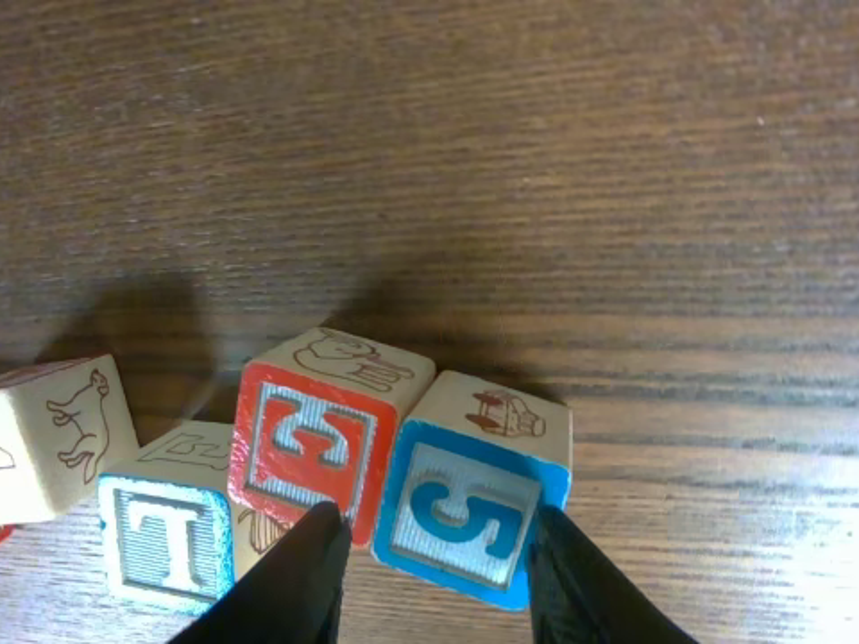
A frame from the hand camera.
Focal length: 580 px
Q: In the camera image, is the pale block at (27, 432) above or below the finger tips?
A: above
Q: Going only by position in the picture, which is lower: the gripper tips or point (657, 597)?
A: point (657, 597)
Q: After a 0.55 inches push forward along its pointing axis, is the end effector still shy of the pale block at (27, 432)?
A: yep
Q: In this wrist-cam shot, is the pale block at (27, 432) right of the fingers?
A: nope
